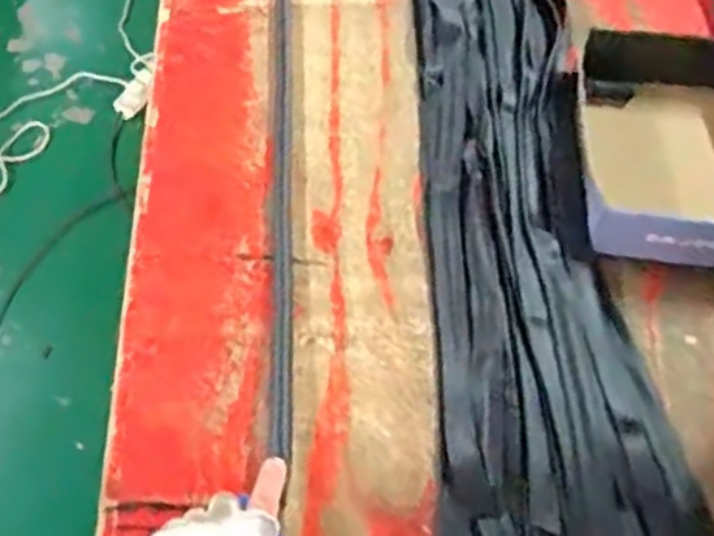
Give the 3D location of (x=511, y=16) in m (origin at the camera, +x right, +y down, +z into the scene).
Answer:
(0.180, -0.298, 0.966)

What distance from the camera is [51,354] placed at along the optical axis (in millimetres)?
1486

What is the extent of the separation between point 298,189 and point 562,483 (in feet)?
1.197

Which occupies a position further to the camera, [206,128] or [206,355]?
[206,128]

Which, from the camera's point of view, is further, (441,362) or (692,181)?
(692,181)

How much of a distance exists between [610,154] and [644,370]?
9.85 inches

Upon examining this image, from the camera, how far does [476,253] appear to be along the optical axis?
2.673 ft

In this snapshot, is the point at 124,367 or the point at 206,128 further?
the point at 206,128

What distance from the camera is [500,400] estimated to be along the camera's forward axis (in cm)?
73.8

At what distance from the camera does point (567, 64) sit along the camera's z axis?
94.6cm

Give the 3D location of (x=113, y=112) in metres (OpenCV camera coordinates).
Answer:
(-0.566, -0.359, 1.803)

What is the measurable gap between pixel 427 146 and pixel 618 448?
1.121ft

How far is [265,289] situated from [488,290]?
206 millimetres

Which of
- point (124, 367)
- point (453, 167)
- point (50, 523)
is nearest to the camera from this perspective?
point (124, 367)

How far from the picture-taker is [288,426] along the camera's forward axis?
28.45 inches

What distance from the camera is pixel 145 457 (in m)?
0.717

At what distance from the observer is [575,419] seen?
0.732m

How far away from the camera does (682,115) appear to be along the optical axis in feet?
3.063

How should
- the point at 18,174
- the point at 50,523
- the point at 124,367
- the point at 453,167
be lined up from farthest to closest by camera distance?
the point at 18,174 → the point at 50,523 → the point at 453,167 → the point at 124,367

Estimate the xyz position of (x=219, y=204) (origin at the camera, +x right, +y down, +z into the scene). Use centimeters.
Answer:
(-14.7, -6.7, 84.9)

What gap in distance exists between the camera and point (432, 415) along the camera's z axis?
2.448 ft

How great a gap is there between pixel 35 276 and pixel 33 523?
450 millimetres
